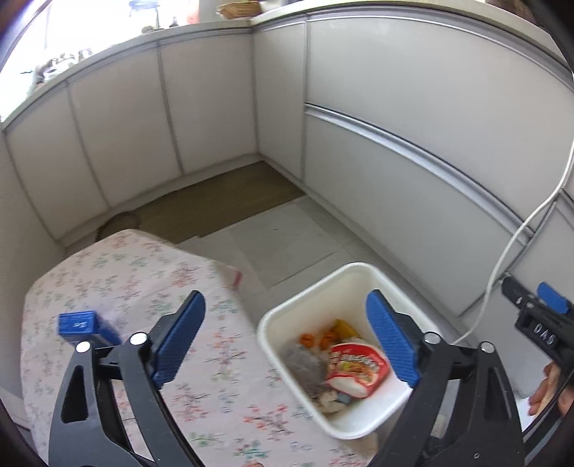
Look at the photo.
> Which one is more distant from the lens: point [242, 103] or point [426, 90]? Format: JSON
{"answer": "point [242, 103]"}
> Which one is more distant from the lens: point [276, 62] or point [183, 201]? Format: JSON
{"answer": "point [183, 201]"}
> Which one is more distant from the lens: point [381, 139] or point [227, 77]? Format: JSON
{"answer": "point [227, 77]"}
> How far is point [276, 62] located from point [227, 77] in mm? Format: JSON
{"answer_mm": 246}
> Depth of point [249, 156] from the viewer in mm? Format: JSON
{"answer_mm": 1083}
